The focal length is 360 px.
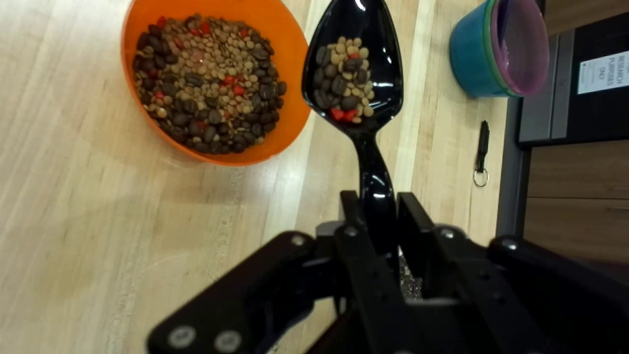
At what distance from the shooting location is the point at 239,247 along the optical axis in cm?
26.1

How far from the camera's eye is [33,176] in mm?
195

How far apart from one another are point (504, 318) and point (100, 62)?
240mm

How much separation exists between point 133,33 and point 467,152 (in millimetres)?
376

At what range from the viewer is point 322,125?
1.017 ft

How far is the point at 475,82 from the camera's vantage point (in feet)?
1.34

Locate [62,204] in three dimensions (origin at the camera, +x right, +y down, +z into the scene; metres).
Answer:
(-0.141, 0.016, 0.202)

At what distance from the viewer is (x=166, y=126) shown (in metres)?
0.22

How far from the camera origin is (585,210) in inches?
83.41

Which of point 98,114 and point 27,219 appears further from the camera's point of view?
point 98,114

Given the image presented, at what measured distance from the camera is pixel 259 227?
0.27 meters

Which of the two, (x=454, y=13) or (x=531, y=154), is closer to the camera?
(x=454, y=13)

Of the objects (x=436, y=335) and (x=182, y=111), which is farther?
(x=182, y=111)

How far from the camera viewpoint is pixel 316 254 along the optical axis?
0.391ft

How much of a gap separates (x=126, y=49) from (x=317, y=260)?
0.509ft

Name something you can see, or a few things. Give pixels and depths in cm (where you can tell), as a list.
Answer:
- orange bowl [290,54]: 25.3 cm
- black spoon [360,20]: 16.8 cm
- key ring [481,177]

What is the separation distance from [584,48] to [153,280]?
302.1 centimetres

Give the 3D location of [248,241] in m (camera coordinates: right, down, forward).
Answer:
(-0.049, 0.047, 0.265)
